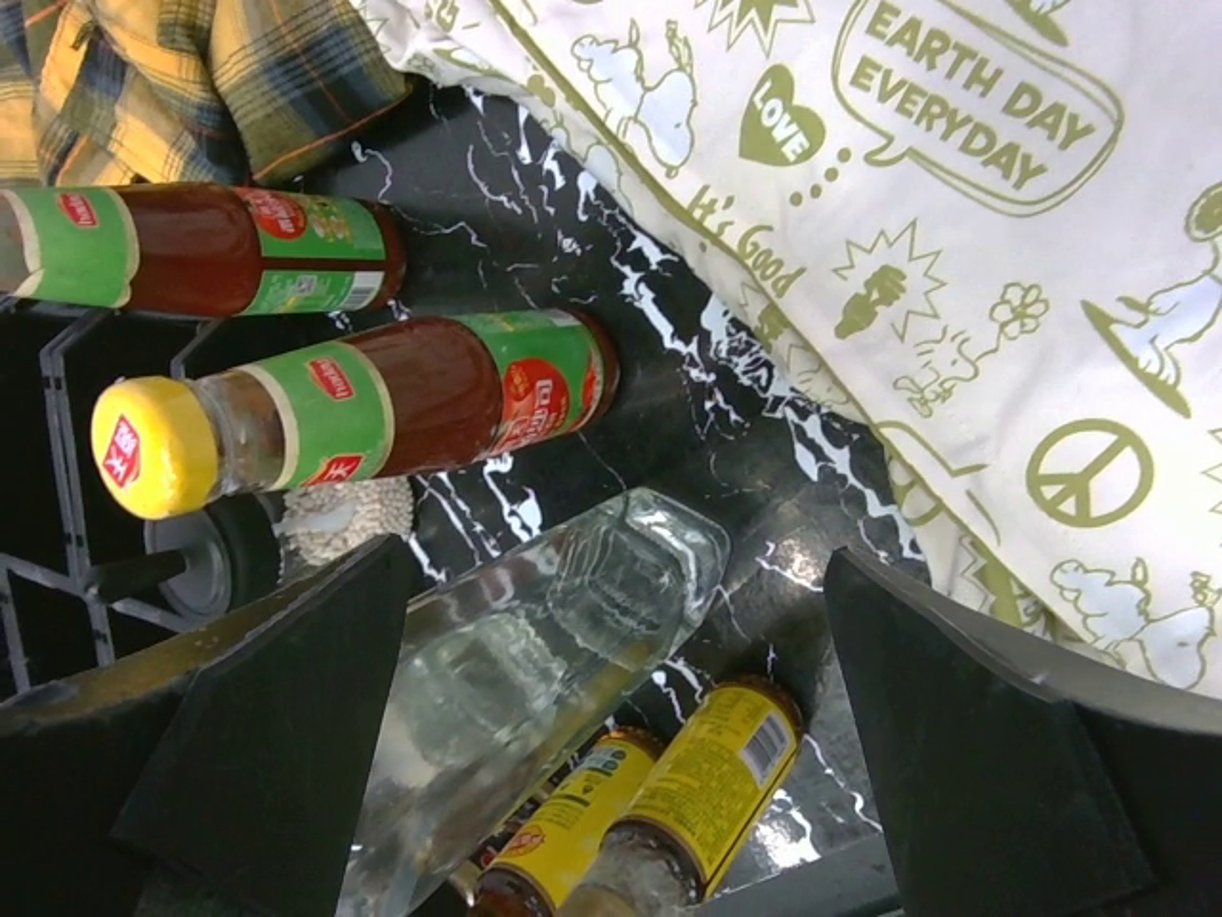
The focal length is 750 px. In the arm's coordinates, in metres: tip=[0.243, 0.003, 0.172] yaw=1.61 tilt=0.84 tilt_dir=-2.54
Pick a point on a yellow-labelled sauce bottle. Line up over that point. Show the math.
Yellow-labelled sauce bottle: at (669, 851)
Where the gripper would land: (831, 446)
Offset right in the image ≈ -0.016 m
Offset up in the image ≈ -0.111 m
Image right, in the arm's axes = (cos(yaw), sin(yaw)) = (cos(1.61), sin(1.61)) = (-0.039, 0.999)
Image up, in the arm's axes = (-sin(yaw), cos(yaw)) = (-0.999, -0.039)
Move = offset right · image right + offset up · image up = -0.016 · (-0.039, 0.999) + (-0.111) · (-0.999, -0.039) = (0.112, -0.012) m
Goal = tip + move = (0.243, 0.003) + (0.112, -0.012) = (0.355, -0.009) m
Distance to move = √(0.112² + (-0.012)²) = 0.113 m
Lined up before moving (within 0.02 m)? 0.113 ≥ 0.02, so no
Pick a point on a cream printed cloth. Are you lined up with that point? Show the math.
Cream printed cloth: at (951, 205)
Where the gripper would land: (831, 446)
Offset right in the image ≈ 0.044 m
Offset up in the image ≈ 0.078 m
Image right, in the arm's axes = (cos(yaw), sin(yaw)) = (cos(1.61), sin(1.61)) = (-0.039, 0.999)
Image up, in the arm's axes = (-sin(yaw), cos(yaw)) = (-0.999, -0.039)
Move = offset right · image right + offset up · image up = 0.044 · (-0.039, 0.999) + 0.078 · (-0.999, -0.039) = (-0.080, 0.041) m
Goal = tip + move = (0.243, 0.003) + (-0.080, 0.041) = (0.163, 0.044) m
Distance to move = √((-0.080)² + 0.041²) = 0.090 m
Lined up (within 0.02 m)? 0.090 ≥ 0.02, so no
